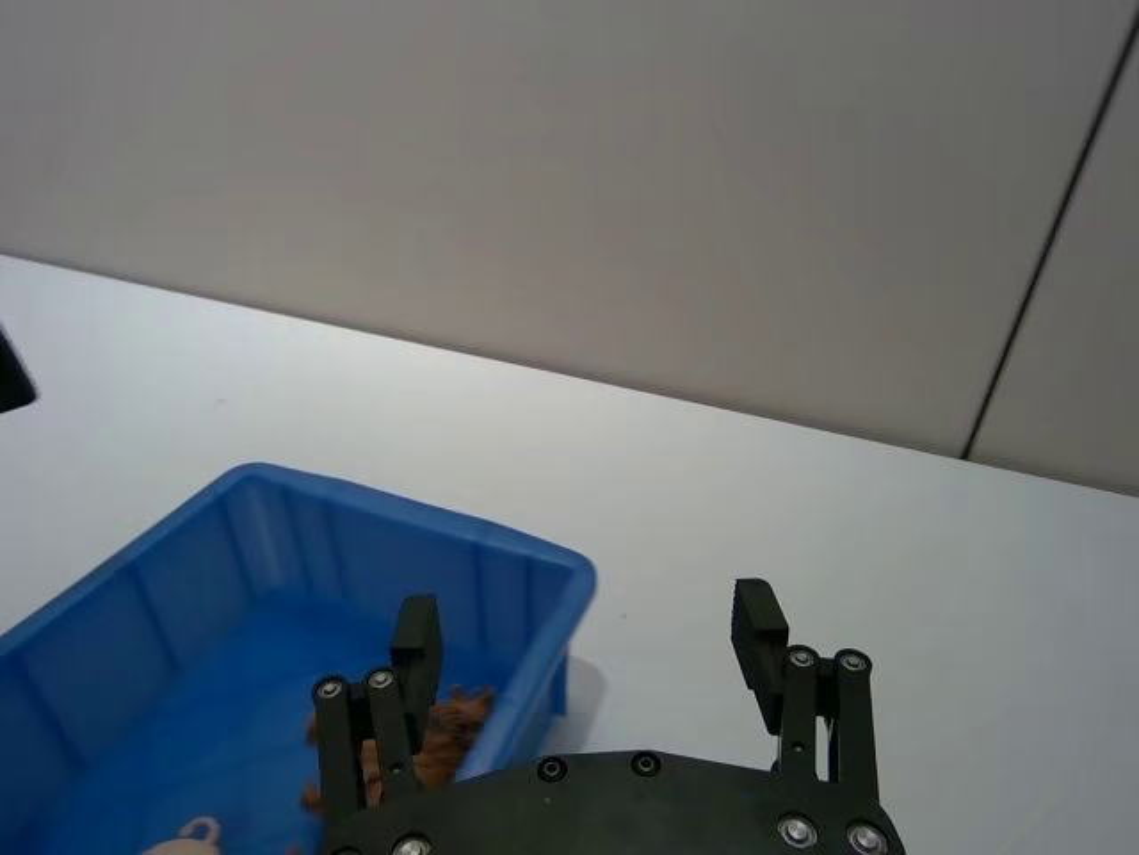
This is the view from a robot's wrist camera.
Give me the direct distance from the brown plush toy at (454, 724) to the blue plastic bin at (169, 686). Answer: Around 13 centimeters.
